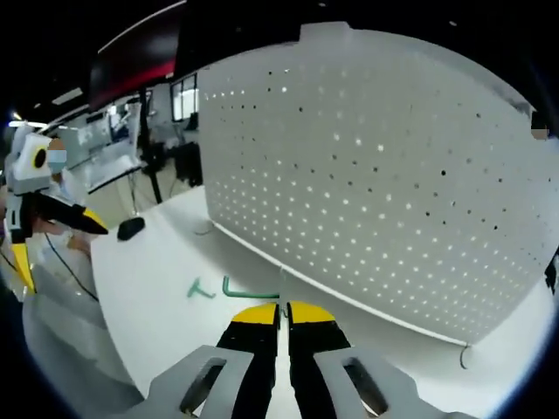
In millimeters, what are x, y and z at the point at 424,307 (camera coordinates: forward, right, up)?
(204, 225, -147)

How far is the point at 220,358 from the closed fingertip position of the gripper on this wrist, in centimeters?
8.5

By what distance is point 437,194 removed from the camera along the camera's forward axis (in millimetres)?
148

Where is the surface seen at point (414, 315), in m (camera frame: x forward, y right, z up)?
(0.219, 0.222, -0.168)

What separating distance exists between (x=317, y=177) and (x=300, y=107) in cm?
9.3

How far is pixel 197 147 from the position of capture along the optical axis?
7.677 feet

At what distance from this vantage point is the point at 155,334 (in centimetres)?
19.9

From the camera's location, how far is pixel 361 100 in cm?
15.6

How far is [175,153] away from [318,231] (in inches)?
110.28

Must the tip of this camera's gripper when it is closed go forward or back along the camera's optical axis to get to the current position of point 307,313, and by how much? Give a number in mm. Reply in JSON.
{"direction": "back", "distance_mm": 41}

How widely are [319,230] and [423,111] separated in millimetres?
211

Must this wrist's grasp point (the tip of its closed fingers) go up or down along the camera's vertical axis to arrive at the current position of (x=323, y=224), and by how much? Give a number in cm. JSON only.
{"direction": "up", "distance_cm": 4.3}

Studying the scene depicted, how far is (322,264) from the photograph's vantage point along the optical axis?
29.2 centimetres

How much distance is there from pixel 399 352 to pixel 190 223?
55.3 cm

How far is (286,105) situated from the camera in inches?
8.19

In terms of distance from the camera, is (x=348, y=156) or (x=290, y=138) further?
(x=290, y=138)

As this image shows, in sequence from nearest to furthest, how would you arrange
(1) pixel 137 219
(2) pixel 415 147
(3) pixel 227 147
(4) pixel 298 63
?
1. (2) pixel 415 147
2. (4) pixel 298 63
3. (3) pixel 227 147
4. (1) pixel 137 219

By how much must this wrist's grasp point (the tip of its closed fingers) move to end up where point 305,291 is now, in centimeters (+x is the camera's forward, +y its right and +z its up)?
(18.6, 2.9, -8.1)

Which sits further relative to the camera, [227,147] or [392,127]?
[227,147]

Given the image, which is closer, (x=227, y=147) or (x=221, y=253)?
(x=227, y=147)

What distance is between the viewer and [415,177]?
15.8 centimetres

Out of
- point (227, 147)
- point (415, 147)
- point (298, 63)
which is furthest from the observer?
point (227, 147)

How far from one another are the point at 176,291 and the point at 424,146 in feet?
1.394

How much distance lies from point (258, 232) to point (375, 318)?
0.902 feet

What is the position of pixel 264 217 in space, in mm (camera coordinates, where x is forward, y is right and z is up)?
(327, -33, -3)

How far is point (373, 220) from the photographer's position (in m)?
0.210

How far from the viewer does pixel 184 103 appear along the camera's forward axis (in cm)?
391.2
